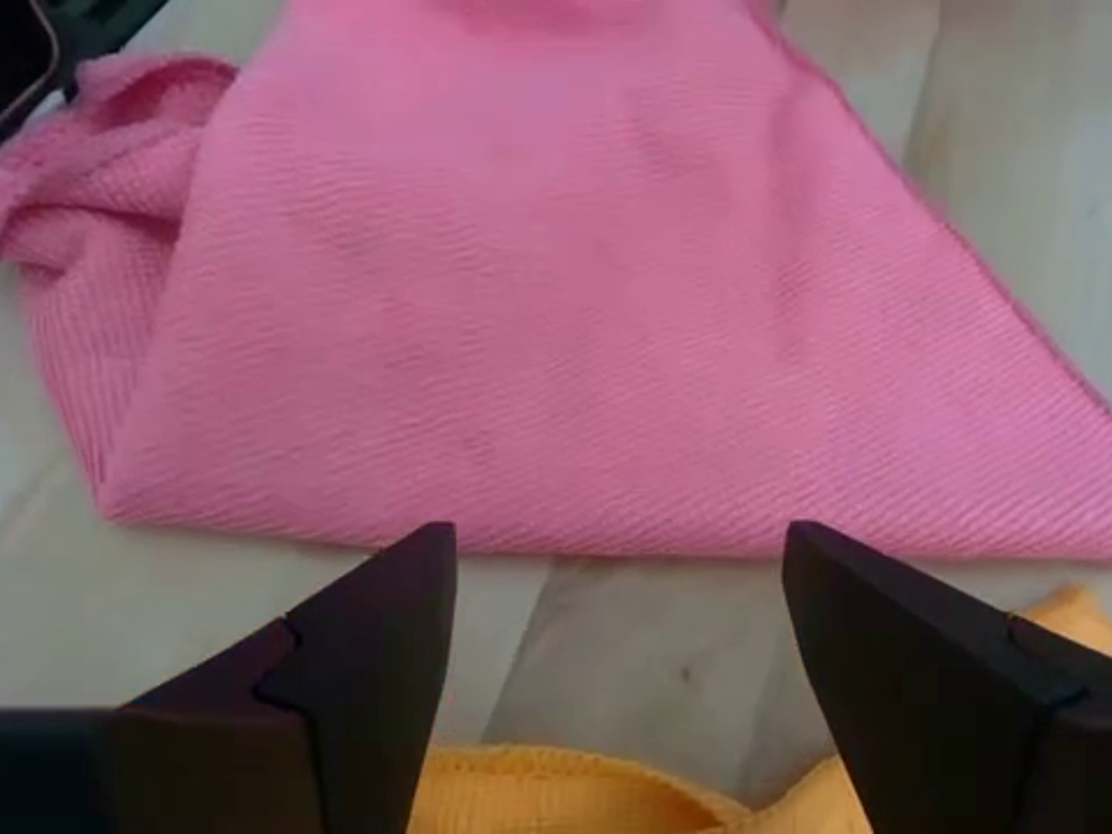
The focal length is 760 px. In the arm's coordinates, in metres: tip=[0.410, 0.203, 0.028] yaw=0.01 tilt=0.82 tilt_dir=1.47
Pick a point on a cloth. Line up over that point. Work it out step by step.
Cloth: pixel (499, 788)
Going straight down, the gripper lands at: (592, 606)
Offset right in the picture ≈ -0.016 m
Offset up in the picture ≈ -0.031 m
Picture right, in the arm's axes = (cos(yaw), sin(yaw)) = (cos(0.01), sin(0.01)) = (1.000, 0.010)
Picture up, in the arm's axes = (-sin(yaw), cos(yaw)) = (-0.010, 1.000)
Move = offset right × picture right + offset up × picture up = -0.016 × (1.000, 0.010) + (-0.031) × (-0.010, 1.000) = (-0.016, -0.031) m
Target = tip + move = (0.410, 0.203) + (-0.016, -0.031) = (0.394, 0.172) m
Distance to move = √((-0.016)² + (-0.031)²) = 0.035 m
Already lined up (within 0.02 m)? 0.035 ≥ 0.02, so no
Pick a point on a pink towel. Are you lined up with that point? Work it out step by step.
Pink towel: pixel (508, 274)
Going straight down, the gripper lands at: (592, 606)
Offset right in the picture ≈ -0.018 m
Offset up in the picture ≈ 0.065 m
Picture right, in the arm's axes = (cos(yaw), sin(yaw)) = (cos(0.01), sin(0.01)) = (1.000, 0.010)
Picture up, in the arm's axes = (-sin(yaw), cos(yaw)) = (-0.010, 1.000)
Move = offset right × picture right + offset up × picture up = -0.018 × (1.000, 0.010) + 0.065 × (-0.010, 1.000) = (-0.019, 0.065) m
Target = tip + move = (0.410, 0.203) + (-0.019, 0.065) = (0.391, 0.268) m
Distance to move = √((-0.019)² + 0.065²) = 0.068 m
Lined up (within 0.02 m)? 0.068 ≥ 0.02, so no
